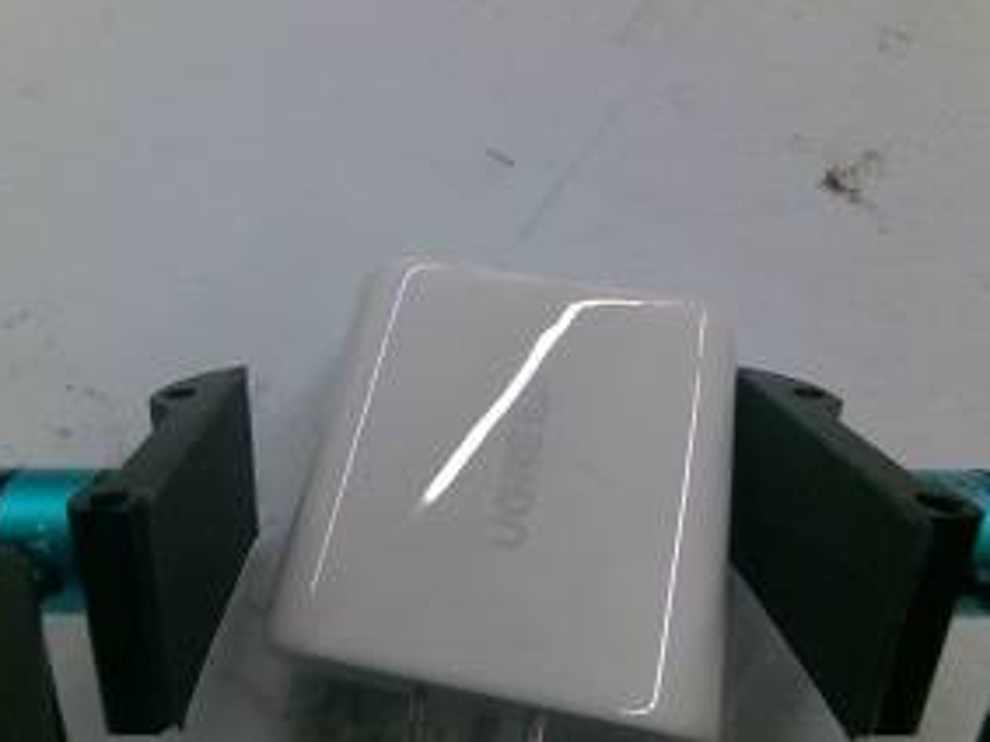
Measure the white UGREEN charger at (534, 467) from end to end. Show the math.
Real size ≈ 4.4 cm
Endpoints: (489, 695), (572, 283)
Size in the image = √((572 - 489)² + (695 - 283)²) = 420 px
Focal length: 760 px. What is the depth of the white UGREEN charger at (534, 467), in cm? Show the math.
Distance from the camera = focal length × real size / size in the image = 760 × 4.4 / 420 = 8.0 cm
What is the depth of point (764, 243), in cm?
12.7
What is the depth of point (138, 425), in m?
0.117
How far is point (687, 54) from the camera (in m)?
0.145
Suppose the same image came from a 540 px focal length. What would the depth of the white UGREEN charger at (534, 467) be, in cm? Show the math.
Distance from the camera = focal length × real size / size in the image = 540 × 4.4 / 420 = 5.7 cm
